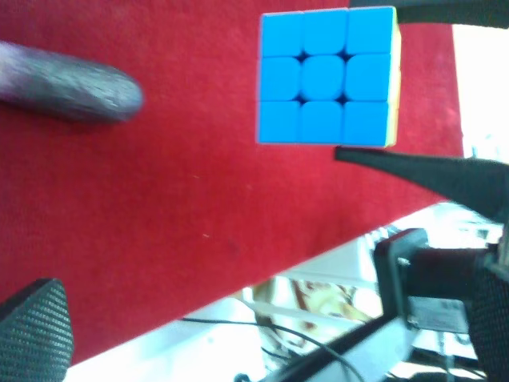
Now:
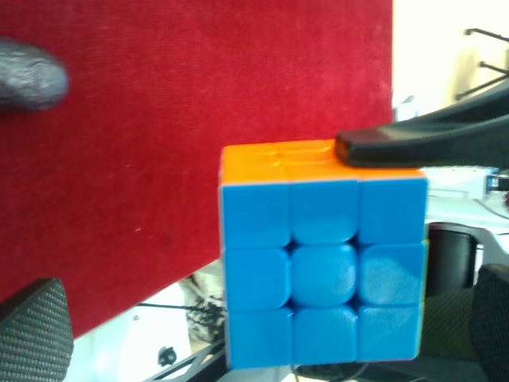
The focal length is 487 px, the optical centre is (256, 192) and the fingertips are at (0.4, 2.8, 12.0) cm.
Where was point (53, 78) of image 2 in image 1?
[129, 92]
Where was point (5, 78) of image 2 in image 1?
[89, 89]
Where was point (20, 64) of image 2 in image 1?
[101, 78]
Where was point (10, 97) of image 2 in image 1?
[93, 105]
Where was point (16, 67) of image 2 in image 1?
[98, 81]
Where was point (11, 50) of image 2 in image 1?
[93, 67]
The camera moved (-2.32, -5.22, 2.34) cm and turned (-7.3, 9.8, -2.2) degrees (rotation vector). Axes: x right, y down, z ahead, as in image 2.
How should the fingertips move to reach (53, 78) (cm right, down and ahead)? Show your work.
Same point in image 1: (129, 92)
Lens distortion: small
Corrected for the turn = (129, 92) rotated by (7.3, -9.8, 2.2) degrees = (34, 9)
Shift in y = 9 − 78 = -69 px
Pixels from centre = 9 − 192 = -183 px
Depth = (focal length × move down − pixels from centre × move ahead) ÷ shift = (487 × (-5.22) − (-183) × 2.34) ÷ (-69) = (-2542.14 − (-428.22)) ÷ (-69) = -2113.92 ÷ (-69) = 30.6 cm
Right of the camera ≈ -12.6 cm
Down from the camera ≈ -7.0 cm
From the fingertips = (right, down, depth) − fingertips = (-12.6, -7.0, 30.6) − (0.4, 2.8, 12.0) = (-13.0, -9.8, 18.6) cm
Would the fingertips close on that exact spot? no
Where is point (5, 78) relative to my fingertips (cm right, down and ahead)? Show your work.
Same point in image 1: (89, 89)
Lens distortion: small
Corrected for the turn = (89, 89) rotated by (7.3, -9.8, 2.2) degrees = (-14, 2)
Shift in y = 2 − 78 = -76 px
Pixels from centre = 2 − 192 = -190 px
Depth = (focal length × move down − pixels from centre × move ahead) ÷ shift = (487 × (-5.22) − (-190) × 2.34) ÷ (-76) = (-2542.14 − (-444.6)) ÷ (-76) = -2097.54 ÷ (-76) = 27.6 cm
Right of the camera = (x − centre x) × depth ÷ focal length = (5 − 256) × 27.6 ÷ 487 = -14.2 cm
Down from the camera = (y − centre y) × depth ÷ focal length = (78 − 192) × 27.6 ÷ 487 = -6.5 cm
From the fingertips = (right, down, depth) − fingertips = (-14.2, -6.5, 27.6) − (0.4, 2.8, 12.0) = (-14.6, -9.3, 15.6) cm
Would the fingertips close on that exact spot? no
